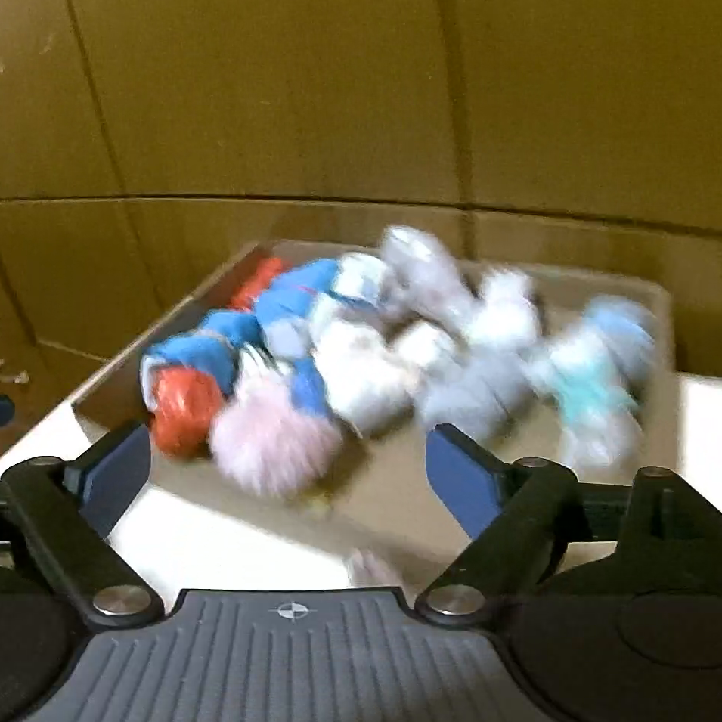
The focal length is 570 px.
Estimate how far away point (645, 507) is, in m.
0.07
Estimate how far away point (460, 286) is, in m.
0.36
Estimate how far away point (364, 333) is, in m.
0.33
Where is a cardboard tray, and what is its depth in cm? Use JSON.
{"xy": [379, 505], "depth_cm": 27.1}
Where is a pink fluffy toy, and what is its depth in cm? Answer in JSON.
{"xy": [274, 437], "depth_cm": 27.9}
